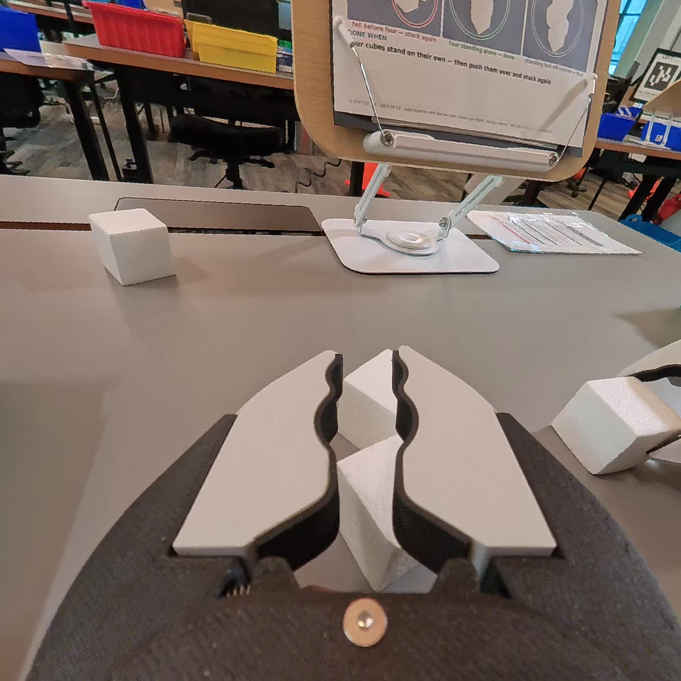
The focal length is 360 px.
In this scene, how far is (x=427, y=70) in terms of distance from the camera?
0.348 meters

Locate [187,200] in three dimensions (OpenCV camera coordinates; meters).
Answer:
(-0.214, -0.193, 0.560)

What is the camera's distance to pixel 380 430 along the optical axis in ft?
0.692

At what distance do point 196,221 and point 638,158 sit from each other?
302.1 centimetres

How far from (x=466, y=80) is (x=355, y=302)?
0.755 ft

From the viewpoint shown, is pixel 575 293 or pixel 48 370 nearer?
pixel 48 370

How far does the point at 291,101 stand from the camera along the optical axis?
176.6 cm

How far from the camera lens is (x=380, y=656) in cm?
4.2

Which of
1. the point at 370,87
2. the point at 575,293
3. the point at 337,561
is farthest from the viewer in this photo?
the point at 575,293

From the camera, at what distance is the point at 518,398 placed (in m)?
0.289

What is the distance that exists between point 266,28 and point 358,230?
82.29 inches

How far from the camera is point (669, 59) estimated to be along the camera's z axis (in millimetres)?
2635

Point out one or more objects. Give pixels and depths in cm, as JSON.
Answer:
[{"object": "dark inset panel", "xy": [216, 218], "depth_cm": 51.8}, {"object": "plastic-sleeved sheet", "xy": [546, 237], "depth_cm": 63.0}, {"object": "grey table", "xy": [267, 318], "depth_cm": 34.5}]

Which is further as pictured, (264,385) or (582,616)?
(264,385)

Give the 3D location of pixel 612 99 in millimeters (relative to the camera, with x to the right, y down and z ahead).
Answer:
(2700, -2348, 3603)

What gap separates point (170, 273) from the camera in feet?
1.261

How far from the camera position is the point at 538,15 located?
36.4cm

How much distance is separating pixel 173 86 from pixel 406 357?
6.245ft
